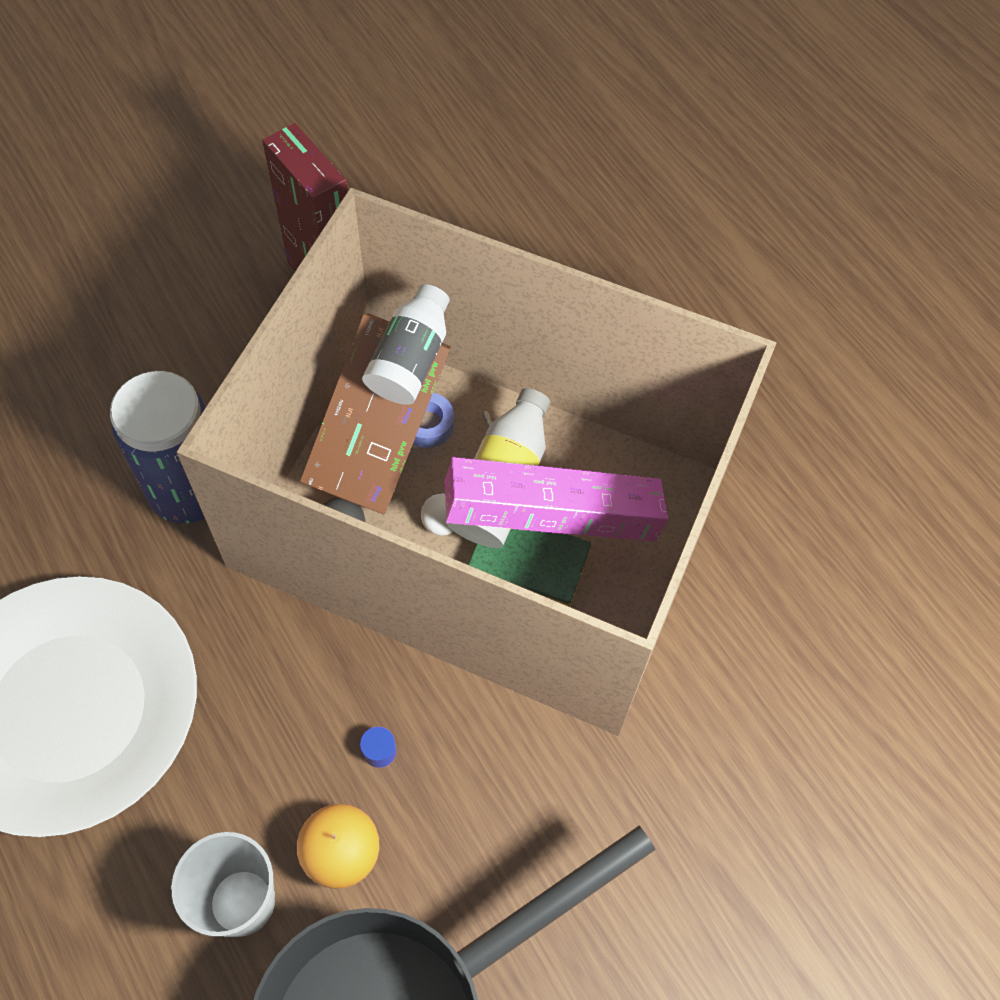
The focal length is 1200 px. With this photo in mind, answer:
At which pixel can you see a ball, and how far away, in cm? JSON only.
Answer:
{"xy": [435, 515], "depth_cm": 112.7}

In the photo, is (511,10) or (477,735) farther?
(511,10)

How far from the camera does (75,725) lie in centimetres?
106.2

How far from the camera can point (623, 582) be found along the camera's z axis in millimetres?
1140

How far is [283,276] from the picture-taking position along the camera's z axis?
4.266 ft

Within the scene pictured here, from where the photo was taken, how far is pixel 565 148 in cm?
139.6

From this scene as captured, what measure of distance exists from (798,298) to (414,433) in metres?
0.473

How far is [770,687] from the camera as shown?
1098 millimetres

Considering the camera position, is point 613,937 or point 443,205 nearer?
point 613,937

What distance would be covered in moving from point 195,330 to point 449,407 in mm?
290

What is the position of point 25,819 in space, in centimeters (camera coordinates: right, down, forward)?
(-39.9, 26.9, 100.9)

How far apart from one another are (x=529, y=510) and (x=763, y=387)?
0.345m

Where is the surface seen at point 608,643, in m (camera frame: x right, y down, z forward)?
(0.082, 0.108, 0.903)

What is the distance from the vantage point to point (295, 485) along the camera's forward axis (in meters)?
1.179

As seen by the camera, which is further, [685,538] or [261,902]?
[685,538]

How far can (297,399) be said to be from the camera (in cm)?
113.1

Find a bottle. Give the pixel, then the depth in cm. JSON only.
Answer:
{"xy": [408, 347], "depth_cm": 104.2}

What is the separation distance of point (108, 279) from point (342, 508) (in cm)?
40.8

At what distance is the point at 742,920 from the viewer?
3.292 feet
